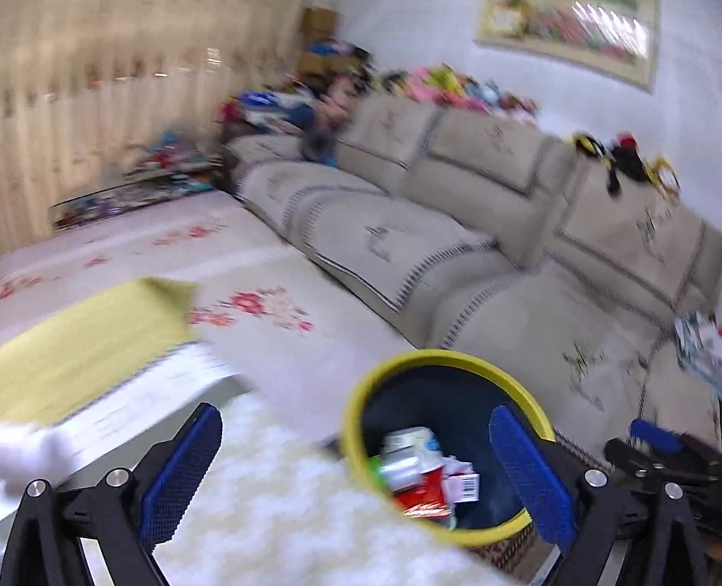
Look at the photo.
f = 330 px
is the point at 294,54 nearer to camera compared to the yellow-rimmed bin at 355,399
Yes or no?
No
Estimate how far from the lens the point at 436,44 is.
Around 62.9 inches
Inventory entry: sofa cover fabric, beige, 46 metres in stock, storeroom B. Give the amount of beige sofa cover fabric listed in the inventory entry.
46 metres
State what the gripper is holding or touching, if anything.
The gripper does not appear to be holding anything.
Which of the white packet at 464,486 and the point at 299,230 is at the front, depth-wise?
The white packet at 464,486
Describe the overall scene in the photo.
A living room has a long beige sofa along a pale wall, with colorful toys piled along its back and a framed picture above. In front of it are a pale floral-patterned surface, a yellow cloth and a round dark bin with a yellow rim that holds some packaging. Light curtains hang on the left, and black gripper fingers with blue pads show at the bottom.
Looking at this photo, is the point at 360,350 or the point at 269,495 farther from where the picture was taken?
The point at 360,350
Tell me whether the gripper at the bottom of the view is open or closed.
The gripper is open, with its two fingers spread wide apart.
